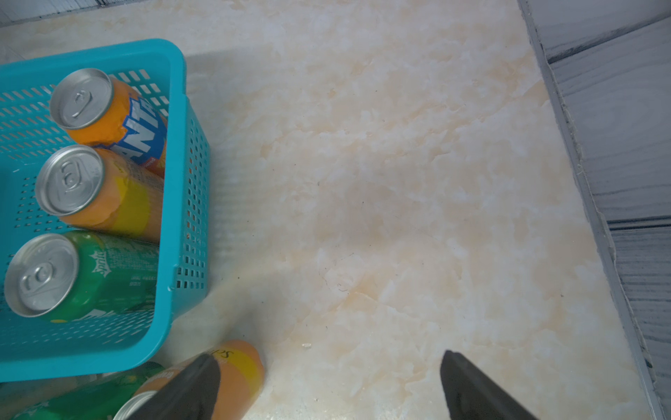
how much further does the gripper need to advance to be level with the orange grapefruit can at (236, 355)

8 cm

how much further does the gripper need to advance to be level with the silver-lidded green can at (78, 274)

7 cm

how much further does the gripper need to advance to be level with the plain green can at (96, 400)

4 cm

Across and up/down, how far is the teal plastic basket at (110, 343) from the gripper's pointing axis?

left by 17 cm and down by 7 cm

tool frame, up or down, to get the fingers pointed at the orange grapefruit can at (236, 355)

down

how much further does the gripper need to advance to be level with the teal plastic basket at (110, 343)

6 cm

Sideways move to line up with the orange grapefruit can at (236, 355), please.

left by 9 cm

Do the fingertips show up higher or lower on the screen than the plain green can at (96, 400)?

higher

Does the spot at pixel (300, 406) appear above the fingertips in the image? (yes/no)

no

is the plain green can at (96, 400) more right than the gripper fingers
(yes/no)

no

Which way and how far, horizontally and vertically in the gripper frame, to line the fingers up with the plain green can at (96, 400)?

left by 19 cm and down by 11 cm

